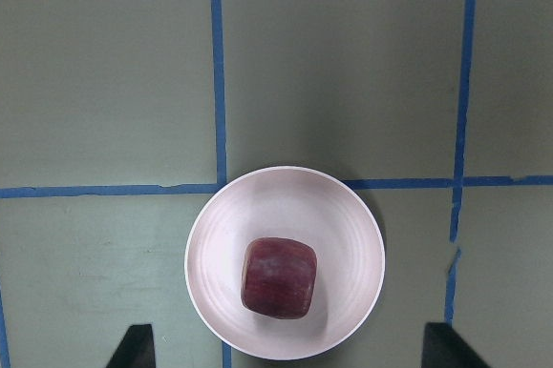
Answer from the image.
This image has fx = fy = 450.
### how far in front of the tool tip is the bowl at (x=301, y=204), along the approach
Counting only the direction the gripper points, the bowl is ahead of the jaw tips by 293 mm.

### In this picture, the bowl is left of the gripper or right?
To reach the bowl, the hand has to go right.

